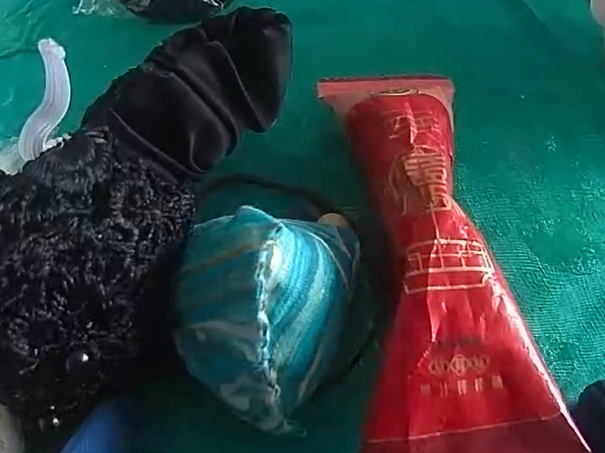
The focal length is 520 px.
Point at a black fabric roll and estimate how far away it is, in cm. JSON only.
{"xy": [213, 87], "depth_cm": 11.7}
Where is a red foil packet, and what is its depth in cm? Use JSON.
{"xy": [438, 297], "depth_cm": 9.2}
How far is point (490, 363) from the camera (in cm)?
8.7
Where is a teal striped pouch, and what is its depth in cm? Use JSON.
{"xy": [264, 314], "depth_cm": 8.7}
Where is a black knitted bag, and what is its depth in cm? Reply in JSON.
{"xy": [38, 263], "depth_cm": 6.9}
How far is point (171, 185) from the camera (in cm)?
9.9
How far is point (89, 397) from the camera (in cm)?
8.6
